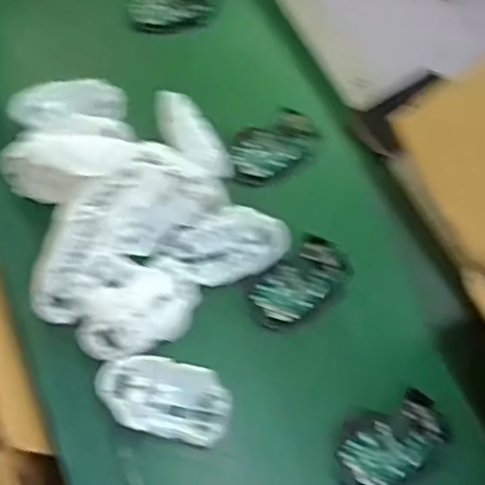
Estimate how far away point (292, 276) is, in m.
0.691
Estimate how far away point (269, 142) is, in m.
0.770
